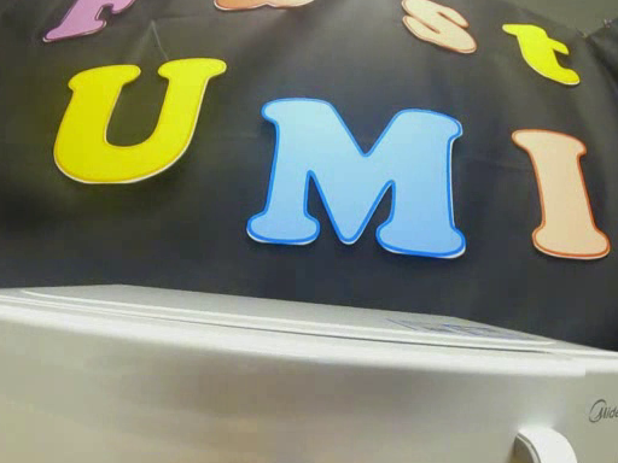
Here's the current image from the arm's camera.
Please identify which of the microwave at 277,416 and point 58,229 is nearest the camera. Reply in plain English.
Between point 58,229 and the microwave at 277,416, the nearer to the camera turns out to be the microwave at 277,416.

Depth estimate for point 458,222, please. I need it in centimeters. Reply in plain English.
In camera coordinates, point 458,222 has a depth of 59.9 centimeters.

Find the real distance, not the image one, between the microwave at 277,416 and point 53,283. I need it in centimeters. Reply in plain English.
From the microwave at 277,416 to point 53,283 it is 56.9 centimeters.

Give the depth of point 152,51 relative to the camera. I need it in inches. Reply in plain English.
The camera is separated from point 152,51 by 26.7 inches.

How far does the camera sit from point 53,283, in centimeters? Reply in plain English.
The range from the camera to point 53,283 is 52.8 centimeters.

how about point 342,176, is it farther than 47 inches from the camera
nope

